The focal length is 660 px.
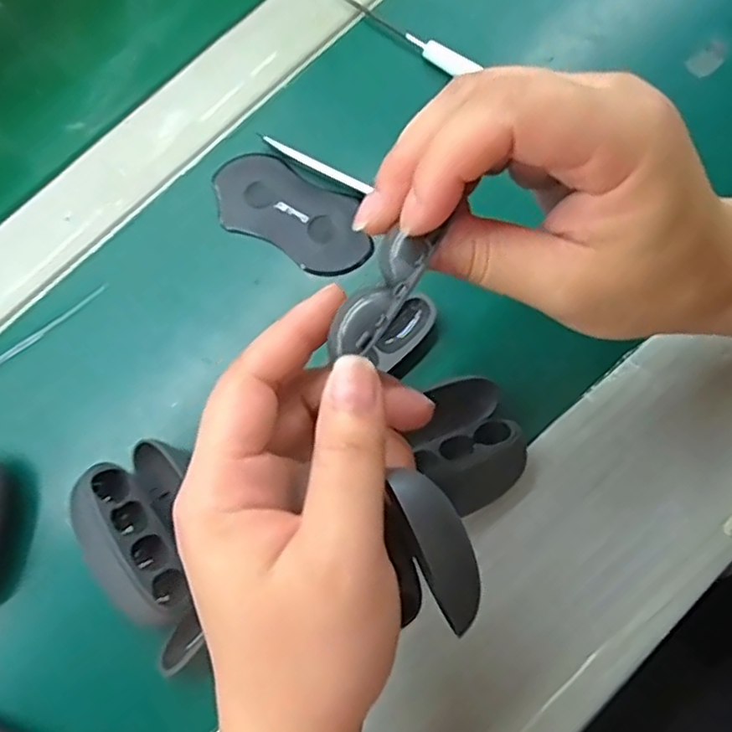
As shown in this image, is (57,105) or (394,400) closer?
(394,400)

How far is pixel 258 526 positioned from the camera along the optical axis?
0.177 metres

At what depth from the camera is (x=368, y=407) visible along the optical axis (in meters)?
0.183

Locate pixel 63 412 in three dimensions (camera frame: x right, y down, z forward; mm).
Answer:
(-138, 21, 299)

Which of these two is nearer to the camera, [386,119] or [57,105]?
[386,119]

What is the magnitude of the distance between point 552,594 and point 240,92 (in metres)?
0.276

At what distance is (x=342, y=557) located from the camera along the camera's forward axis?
168mm

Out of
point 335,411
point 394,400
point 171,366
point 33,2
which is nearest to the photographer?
point 335,411

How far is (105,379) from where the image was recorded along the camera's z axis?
302 mm

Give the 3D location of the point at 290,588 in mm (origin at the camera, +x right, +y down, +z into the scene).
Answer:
(-19, 57, 167)

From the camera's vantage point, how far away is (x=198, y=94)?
328 mm

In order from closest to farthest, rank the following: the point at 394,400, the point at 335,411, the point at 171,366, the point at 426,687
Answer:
the point at 335,411 < the point at 394,400 < the point at 426,687 < the point at 171,366

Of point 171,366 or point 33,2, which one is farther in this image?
point 33,2

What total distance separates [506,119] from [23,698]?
0.989ft

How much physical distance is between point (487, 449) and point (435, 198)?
4.67 inches

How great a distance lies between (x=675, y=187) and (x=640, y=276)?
0.028 metres

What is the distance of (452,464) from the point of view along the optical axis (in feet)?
0.860

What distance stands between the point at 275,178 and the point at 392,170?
13.6 centimetres

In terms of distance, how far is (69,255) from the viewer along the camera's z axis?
0.313 metres

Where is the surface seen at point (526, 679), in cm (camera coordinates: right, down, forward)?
(6.6, 12.9, 27.1)

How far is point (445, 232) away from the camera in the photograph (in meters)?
0.196

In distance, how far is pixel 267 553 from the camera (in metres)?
0.173

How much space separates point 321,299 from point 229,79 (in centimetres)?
18.2
